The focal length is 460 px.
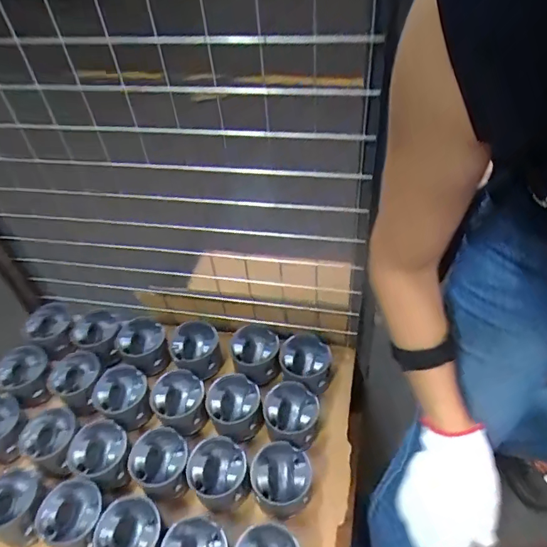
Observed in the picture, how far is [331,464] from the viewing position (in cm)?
75.8

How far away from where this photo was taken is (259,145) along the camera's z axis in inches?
23.97

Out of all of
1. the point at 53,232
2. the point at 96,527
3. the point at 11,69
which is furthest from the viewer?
the point at 53,232

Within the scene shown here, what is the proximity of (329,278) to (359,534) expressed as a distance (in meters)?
0.501

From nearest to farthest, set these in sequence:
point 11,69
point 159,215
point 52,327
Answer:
point 11,69 → point 159,215 → point 52,327

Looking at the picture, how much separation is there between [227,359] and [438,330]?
20.47 inches

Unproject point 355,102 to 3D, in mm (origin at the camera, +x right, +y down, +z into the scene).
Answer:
(96, -201, 544)

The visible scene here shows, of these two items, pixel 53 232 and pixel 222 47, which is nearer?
pixel 222 47

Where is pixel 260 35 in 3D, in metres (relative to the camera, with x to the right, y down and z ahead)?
(-0.014, -0.259, 0.503)

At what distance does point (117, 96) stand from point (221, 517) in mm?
612

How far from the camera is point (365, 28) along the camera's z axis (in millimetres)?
473

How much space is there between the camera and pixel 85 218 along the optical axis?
795 millimetres

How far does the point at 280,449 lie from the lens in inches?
28.34

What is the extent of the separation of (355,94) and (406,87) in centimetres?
26.0

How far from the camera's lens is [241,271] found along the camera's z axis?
820mm

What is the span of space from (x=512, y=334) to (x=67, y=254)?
2.480 ft

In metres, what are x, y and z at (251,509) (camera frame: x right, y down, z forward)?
(-0.033, 0.360, 0.708)

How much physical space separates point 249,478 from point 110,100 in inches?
22.65

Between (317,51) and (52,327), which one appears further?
(52,327)

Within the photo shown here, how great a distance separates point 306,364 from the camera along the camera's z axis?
849 millimetres

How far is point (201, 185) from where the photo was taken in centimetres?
70.0

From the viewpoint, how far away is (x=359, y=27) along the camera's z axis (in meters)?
0.472
